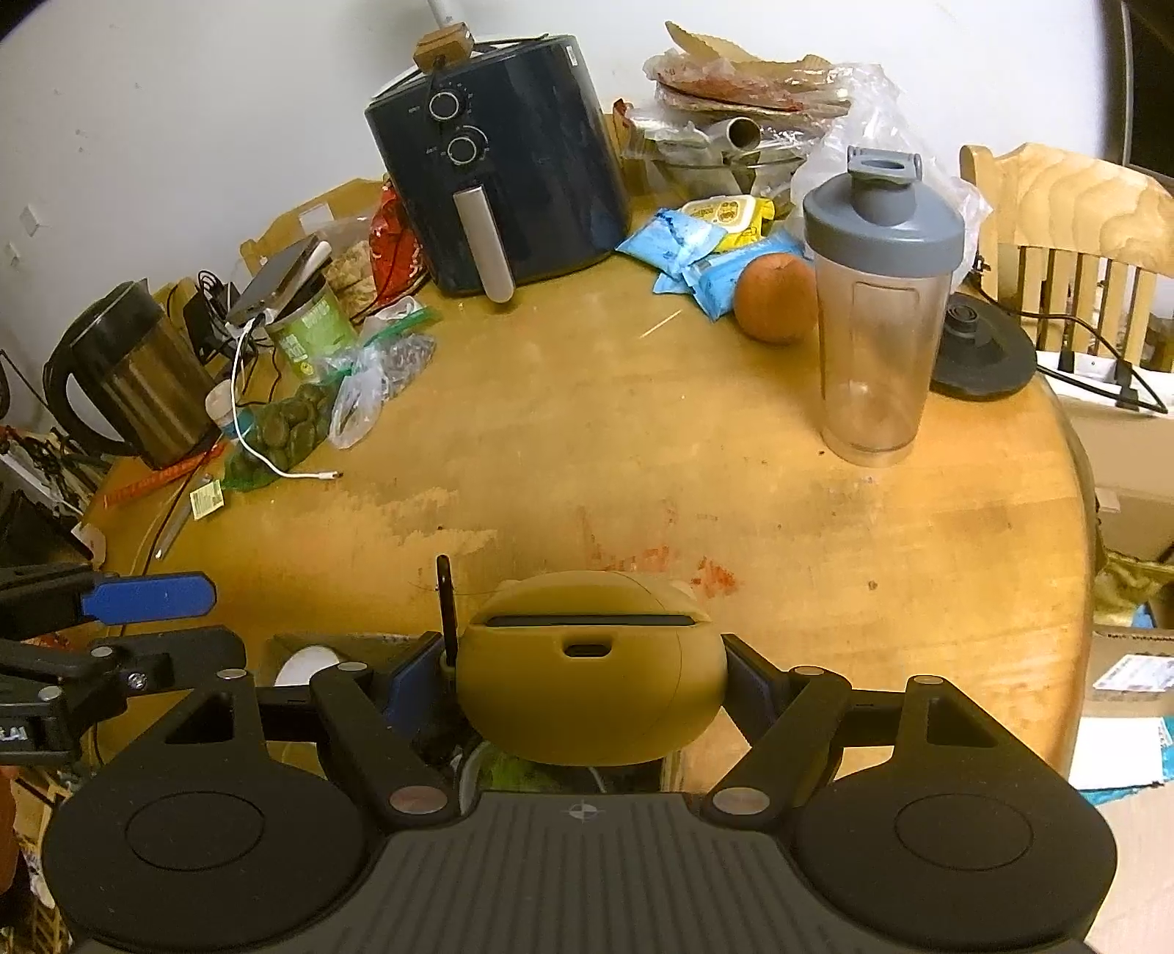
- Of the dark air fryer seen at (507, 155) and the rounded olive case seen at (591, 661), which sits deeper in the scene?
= dark air fryer
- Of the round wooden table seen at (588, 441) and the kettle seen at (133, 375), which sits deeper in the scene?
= kettle
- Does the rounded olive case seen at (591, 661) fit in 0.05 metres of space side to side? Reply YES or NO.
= NO
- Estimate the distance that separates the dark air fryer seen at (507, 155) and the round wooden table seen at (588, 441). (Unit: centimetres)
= 33.4
